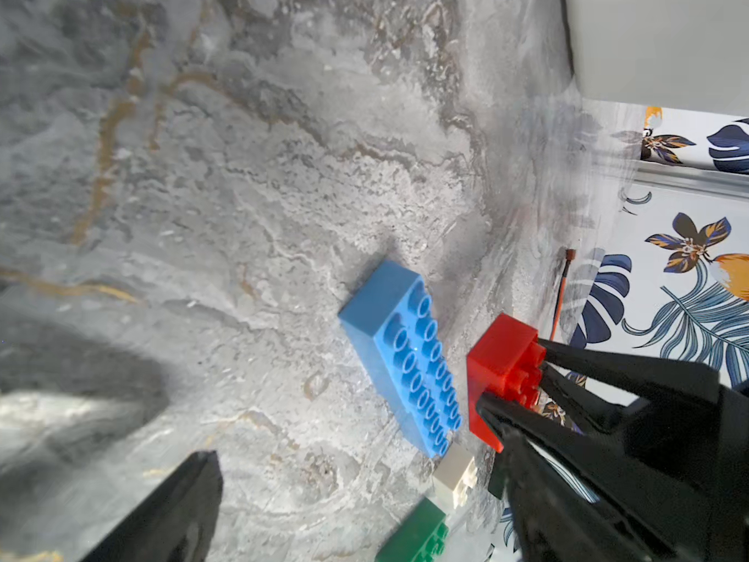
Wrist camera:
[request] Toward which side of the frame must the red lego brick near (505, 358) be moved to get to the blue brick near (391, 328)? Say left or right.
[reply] left
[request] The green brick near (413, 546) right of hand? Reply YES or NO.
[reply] YES.
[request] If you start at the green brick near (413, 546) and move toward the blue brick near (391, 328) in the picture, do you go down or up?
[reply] up
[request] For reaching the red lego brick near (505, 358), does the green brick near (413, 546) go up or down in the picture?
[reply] up
